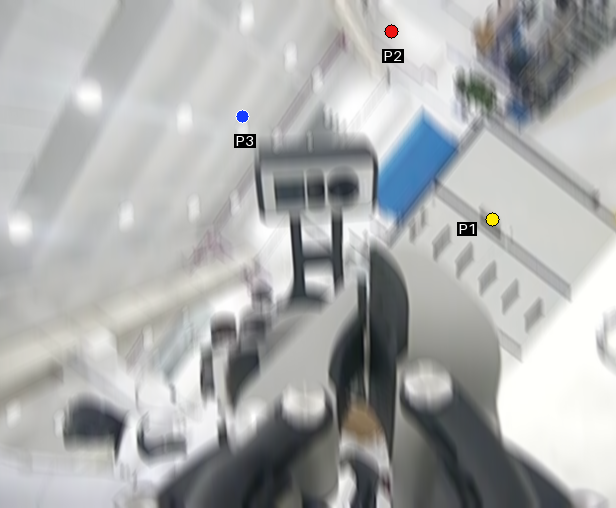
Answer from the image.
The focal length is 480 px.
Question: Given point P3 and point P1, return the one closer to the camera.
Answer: Point P1

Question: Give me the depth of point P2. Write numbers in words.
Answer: Five hundred eighty-eight centimetres

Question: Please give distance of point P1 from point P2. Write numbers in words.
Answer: Four hundred sixty centimetres

